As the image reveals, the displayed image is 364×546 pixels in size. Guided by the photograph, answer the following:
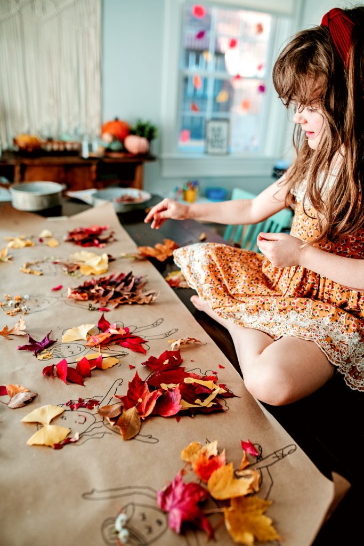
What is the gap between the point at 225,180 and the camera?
371cm

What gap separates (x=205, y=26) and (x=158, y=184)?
4.38 feet

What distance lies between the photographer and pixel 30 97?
279 cm

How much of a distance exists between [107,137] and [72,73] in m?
0.52

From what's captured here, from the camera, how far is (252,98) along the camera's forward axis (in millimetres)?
3633

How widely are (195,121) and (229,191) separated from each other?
723mm

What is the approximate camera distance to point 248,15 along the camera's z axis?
3.31 m

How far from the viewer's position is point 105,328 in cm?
81

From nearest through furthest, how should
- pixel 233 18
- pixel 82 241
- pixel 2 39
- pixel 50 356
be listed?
pixel 50 356
pixel 82 241
pixel 2 39
pixel 233 18

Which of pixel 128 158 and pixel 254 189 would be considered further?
pixel 254 189

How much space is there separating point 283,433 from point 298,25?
12.6 ft

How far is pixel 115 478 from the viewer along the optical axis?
0.48 metres

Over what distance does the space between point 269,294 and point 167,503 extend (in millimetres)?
554

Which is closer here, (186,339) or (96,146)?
(186,339)

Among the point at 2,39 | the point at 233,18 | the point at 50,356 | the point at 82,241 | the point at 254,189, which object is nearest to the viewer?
the point at 50,356

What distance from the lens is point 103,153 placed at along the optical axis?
9.36 ft

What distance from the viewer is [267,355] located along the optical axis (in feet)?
2.23

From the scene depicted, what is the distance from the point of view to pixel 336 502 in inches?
18.0

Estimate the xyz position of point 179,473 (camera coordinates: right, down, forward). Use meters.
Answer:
(0.00, 0.26, 0.49)

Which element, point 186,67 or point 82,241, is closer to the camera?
point 82,241

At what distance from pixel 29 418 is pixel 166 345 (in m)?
0.29

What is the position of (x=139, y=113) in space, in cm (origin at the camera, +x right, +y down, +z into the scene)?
(-35, -131, 317)

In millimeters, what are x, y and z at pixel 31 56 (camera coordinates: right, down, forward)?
(-1057, -1514, 2697)
